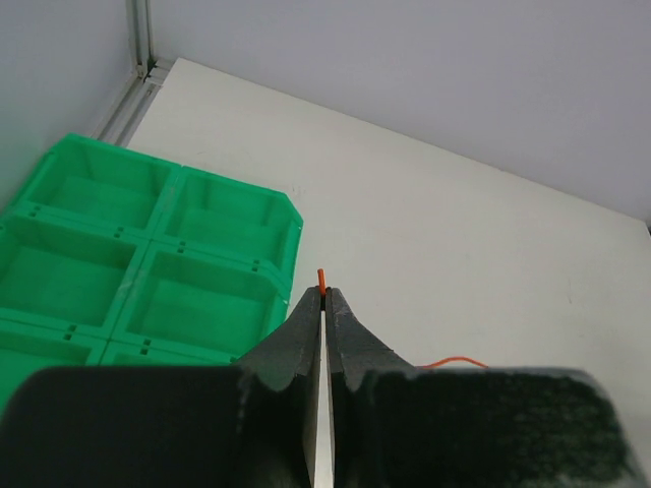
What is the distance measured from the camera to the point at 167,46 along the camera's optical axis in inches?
28.42

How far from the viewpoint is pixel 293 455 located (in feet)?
0.200

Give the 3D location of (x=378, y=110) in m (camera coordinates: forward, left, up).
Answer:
(0.786, -0.099, 0.276)

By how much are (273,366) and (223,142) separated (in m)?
0.646

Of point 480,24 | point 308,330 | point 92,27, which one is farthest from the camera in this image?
point 480,24

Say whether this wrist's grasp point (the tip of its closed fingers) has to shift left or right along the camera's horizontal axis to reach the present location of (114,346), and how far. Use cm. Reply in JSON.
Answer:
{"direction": "left", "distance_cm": 20.9}

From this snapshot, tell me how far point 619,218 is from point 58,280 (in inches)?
43.12

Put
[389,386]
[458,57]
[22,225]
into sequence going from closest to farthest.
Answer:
[389,386] → [22,225] → [458,57]

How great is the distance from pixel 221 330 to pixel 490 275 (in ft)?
1.529

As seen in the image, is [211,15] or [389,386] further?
[211,15]

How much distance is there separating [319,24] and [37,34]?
1.323ft

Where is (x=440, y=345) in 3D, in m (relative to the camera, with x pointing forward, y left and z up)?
(0.594, -0.167, -0.141)

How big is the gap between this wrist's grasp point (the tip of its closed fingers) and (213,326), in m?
0.394

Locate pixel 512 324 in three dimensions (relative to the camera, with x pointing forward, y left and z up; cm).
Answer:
(65.5, -30.3, -12.3)

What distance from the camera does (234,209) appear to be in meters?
0.576

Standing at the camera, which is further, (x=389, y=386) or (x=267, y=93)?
(x=267, y=93)

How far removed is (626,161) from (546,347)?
457mm

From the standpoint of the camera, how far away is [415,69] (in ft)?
2.316

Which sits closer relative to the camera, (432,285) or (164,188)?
(164,188)

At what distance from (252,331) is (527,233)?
57.6 cm

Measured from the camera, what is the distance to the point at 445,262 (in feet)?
2.229

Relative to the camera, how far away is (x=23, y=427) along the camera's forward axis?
3.0cm

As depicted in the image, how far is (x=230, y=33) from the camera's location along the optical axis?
0.689m

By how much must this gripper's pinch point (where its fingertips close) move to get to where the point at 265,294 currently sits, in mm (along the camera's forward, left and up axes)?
(368, 79, -40)

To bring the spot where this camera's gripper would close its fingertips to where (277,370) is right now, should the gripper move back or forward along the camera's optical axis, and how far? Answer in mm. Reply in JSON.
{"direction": "back", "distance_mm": 75}

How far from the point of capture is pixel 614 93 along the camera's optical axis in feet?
2.286

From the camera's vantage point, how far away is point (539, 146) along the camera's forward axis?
0.811m
